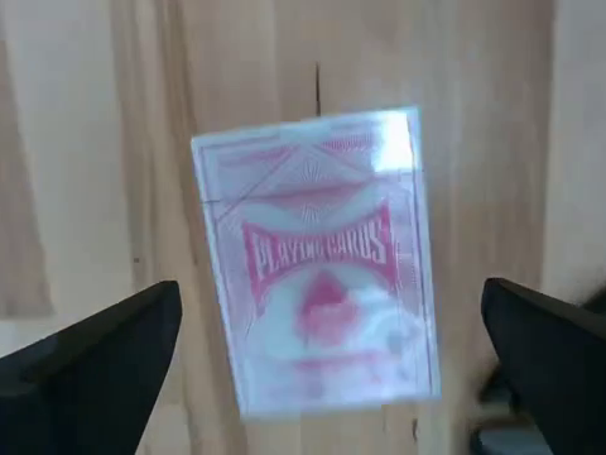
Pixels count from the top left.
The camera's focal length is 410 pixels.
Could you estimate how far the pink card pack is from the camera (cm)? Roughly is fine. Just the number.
12
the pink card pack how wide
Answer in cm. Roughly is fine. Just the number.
7
